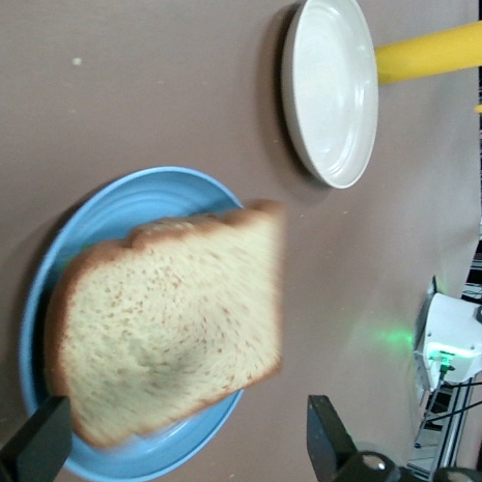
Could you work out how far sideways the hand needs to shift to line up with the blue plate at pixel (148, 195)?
left 3 centimeters

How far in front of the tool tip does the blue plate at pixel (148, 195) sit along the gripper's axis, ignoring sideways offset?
roughly 11 centimeters

